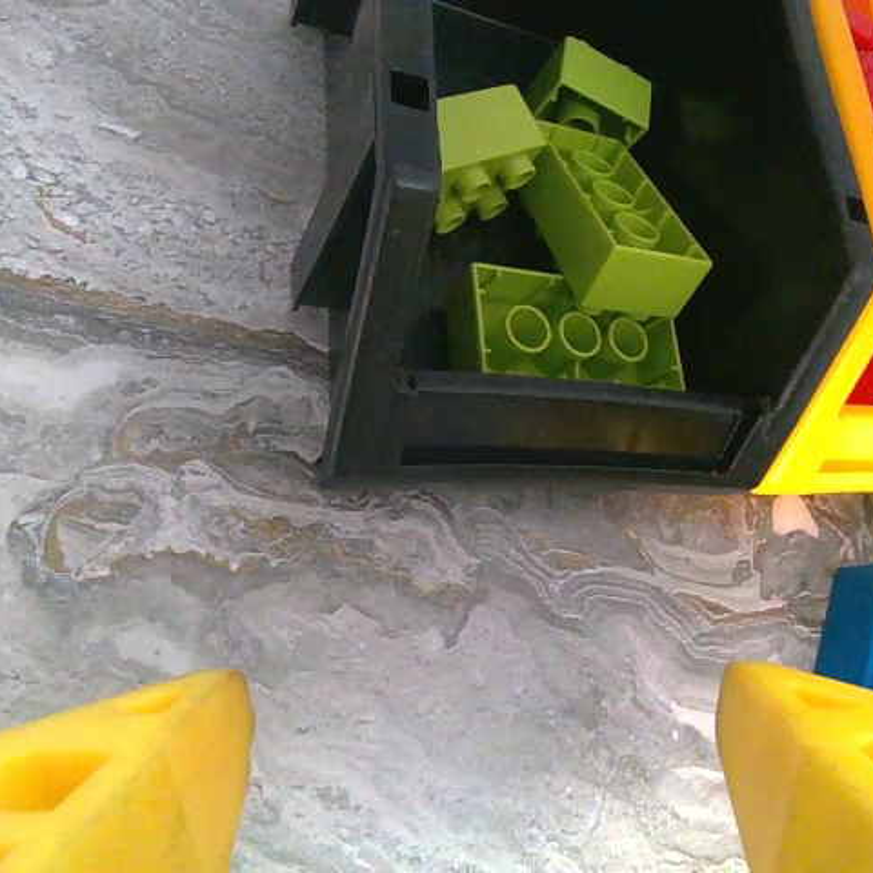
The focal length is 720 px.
To line the gripper up with the small lime green lego seen at (584,91) along the image's horizontal axis, should it move left or right? -> right
Does a move to the right take the gripper away from the long lime green lego seen at (626,253)? True or false? -> False.
Moving the small lime green lego seen at (584,91) toward the long lime green lego seen at (626,253): up or down, as seen in the picture? -> down
